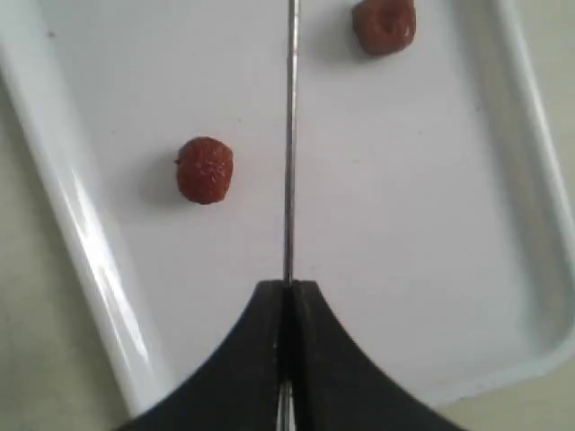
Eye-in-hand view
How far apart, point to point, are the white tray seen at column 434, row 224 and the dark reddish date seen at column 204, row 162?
approx. 99mm

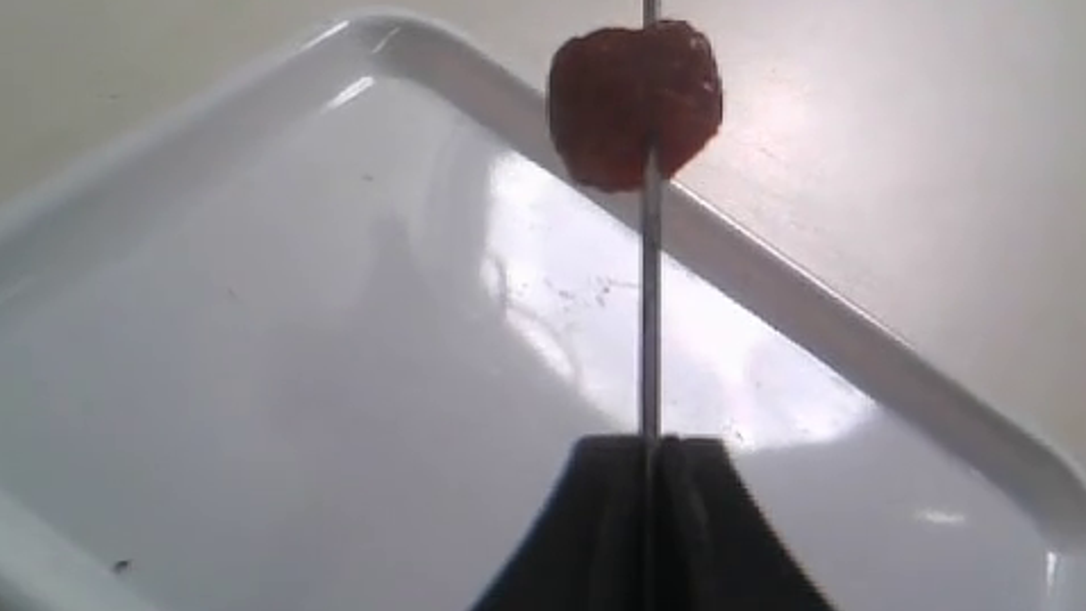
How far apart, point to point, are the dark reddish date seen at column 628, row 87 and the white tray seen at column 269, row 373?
approx. 139mm

